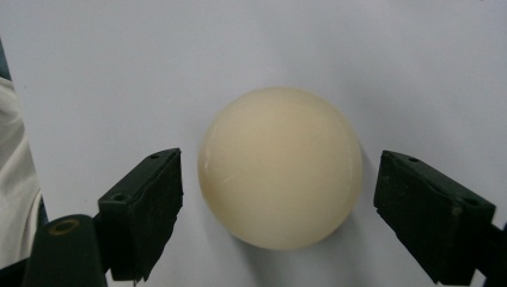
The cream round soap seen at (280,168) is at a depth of 3.9 inches.
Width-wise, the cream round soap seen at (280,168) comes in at 2.5 inches.
